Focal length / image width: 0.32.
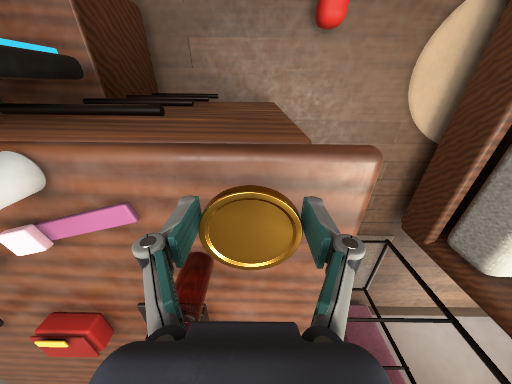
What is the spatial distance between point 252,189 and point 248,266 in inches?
2.80

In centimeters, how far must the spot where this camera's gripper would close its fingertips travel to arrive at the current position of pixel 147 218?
23.4

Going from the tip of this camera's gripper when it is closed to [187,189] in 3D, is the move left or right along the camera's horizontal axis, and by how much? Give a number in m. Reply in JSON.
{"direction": "left", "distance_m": 0.096}

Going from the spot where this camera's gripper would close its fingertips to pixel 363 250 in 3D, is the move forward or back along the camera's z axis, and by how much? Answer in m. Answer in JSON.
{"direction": "back", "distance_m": 0.045}

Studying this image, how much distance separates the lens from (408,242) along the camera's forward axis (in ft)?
5.313

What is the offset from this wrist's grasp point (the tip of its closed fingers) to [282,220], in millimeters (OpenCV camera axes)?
(22, 3, -5)

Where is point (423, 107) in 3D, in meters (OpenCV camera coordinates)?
(0.972, -0.490, 1.080)

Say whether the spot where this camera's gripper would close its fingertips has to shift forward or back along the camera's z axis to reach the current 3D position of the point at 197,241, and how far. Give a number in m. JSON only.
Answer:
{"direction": "forward", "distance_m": 0.184}

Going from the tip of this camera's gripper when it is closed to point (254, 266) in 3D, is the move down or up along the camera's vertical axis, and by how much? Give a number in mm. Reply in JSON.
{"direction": "down", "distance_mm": 44}

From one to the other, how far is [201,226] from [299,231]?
7.0cm

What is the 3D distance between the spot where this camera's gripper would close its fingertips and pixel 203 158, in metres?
0.144

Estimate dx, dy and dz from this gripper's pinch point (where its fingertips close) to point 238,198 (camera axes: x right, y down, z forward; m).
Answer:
(-0.008, -0.013, -0.016)

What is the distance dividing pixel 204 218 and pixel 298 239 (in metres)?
0.069

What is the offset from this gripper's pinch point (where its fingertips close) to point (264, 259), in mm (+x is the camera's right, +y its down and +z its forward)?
(10, 38, 15)

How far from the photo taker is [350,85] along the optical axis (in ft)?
3.406

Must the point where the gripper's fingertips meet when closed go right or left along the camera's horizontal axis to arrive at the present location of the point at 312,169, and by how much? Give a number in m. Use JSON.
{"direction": "right", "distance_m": 0.080}

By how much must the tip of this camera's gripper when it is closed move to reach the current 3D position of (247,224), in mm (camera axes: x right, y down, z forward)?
(-3, 6, -3)

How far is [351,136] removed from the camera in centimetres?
117.6

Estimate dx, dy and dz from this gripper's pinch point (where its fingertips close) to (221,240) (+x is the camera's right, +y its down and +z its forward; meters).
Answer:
(-0.023, 0.020, 0.005)

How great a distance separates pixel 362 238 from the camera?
1.555m
